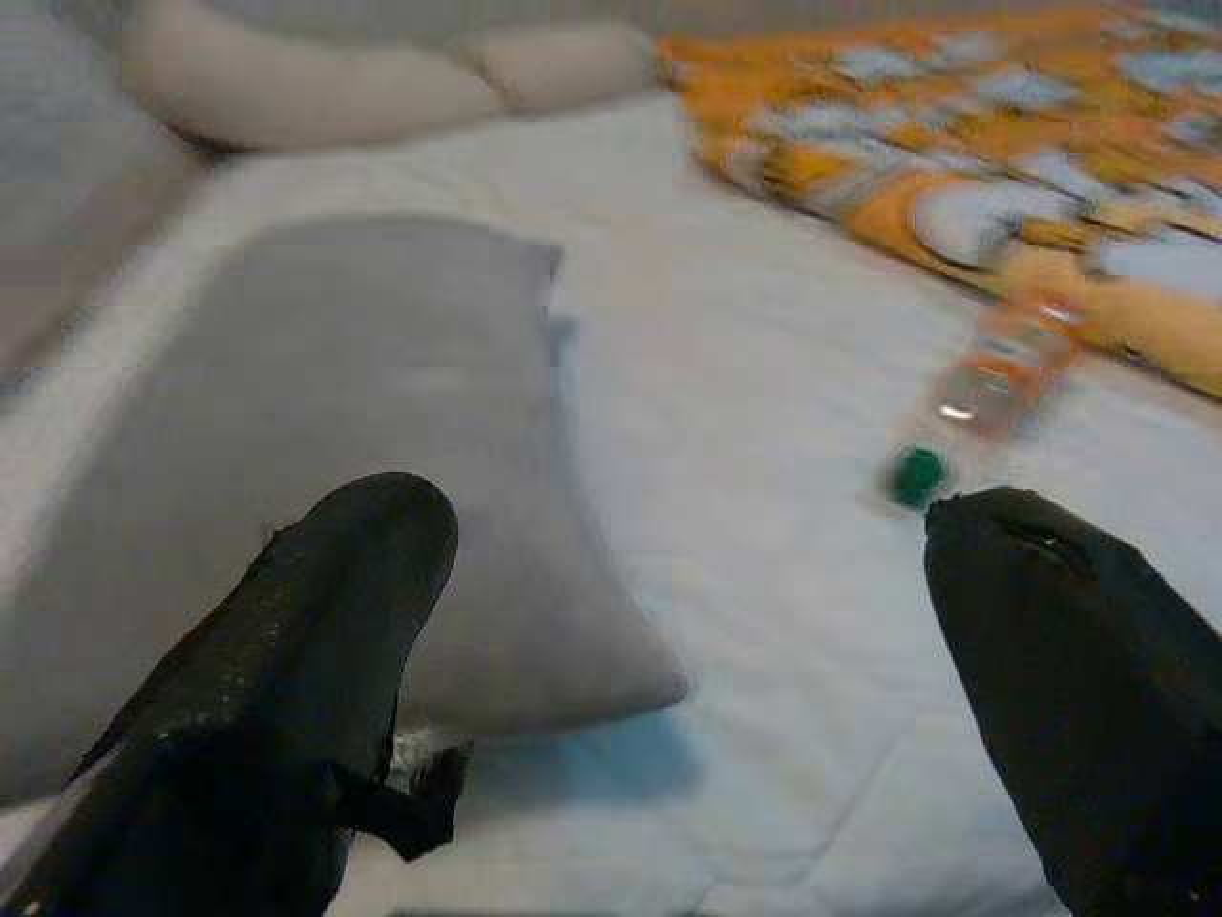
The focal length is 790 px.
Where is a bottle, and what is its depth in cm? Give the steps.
Position in the image: (1028, 342)
Edges: (942, 376), (1016, 425)
Apparent size = √((1016 − 942)² + (425 − 376)²) = 89 px
Real size ≈ 5.2 cm
Depth = focal length × real size ÷ apparent size = 790 × 5.2 ÷ 89 = 46.2 cm
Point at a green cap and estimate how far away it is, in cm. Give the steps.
Position in the image: (919, 472)
Edges: (896, 500), (935, 452)
Apparent size = √((935 − 896)² + (500 − 452)²) = 62 px
Real size ≈ 3.3 cm
Depth = focal length × real size ÷ apparent size = 790 × 3.3 ÷ 62 = 42.0 cm
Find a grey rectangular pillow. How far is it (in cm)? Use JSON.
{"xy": [354, 348], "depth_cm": 36.7}
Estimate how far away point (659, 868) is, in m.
0.32
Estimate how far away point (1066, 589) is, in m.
0.07
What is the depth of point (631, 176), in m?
0.90
